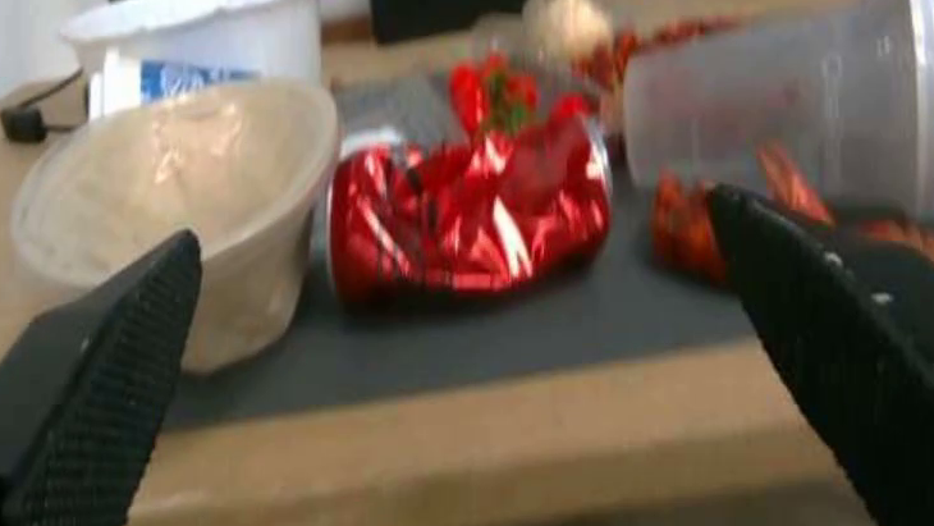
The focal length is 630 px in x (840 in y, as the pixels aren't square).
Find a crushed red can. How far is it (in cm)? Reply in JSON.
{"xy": [476, 218], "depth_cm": 29.6}
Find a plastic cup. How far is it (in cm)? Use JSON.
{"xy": [860, 87], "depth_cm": 27.9}
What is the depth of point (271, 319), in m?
0.283
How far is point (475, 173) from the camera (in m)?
0.316
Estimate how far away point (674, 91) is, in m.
0.332
